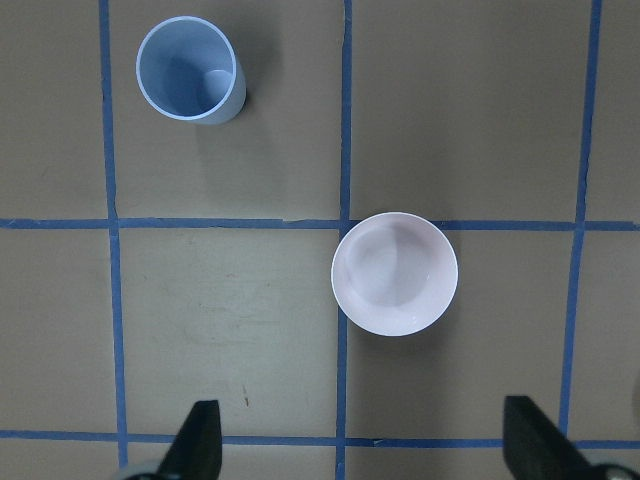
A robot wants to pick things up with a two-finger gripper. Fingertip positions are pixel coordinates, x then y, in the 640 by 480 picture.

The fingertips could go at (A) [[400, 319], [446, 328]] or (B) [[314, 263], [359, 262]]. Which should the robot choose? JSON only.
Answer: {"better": "B", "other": "finger_hits_object"}

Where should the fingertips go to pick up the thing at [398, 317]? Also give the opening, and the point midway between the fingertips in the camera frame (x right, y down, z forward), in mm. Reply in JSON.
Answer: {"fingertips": [[415, 263], [461, 273]], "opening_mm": 48, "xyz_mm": [116, 30, 472]}

